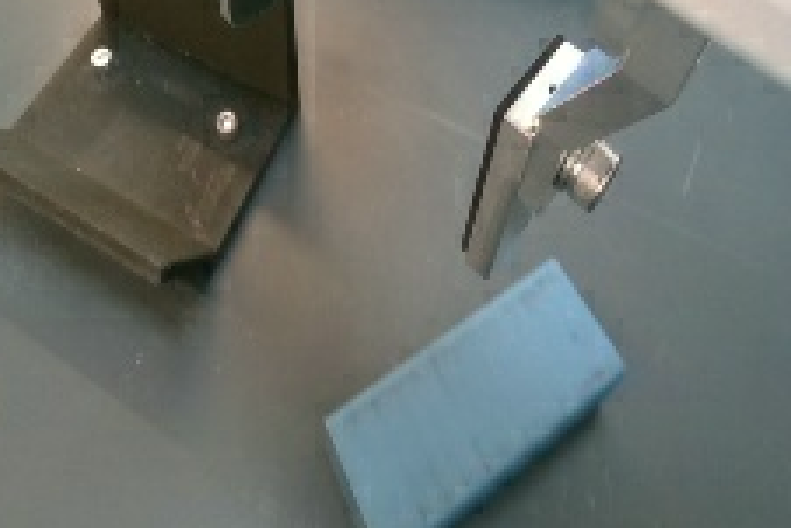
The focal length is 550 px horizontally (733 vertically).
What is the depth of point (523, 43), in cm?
29.5
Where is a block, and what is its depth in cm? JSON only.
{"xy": [442, 435], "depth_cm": 18.0}
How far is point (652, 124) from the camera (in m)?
0.27
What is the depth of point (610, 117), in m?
0.09
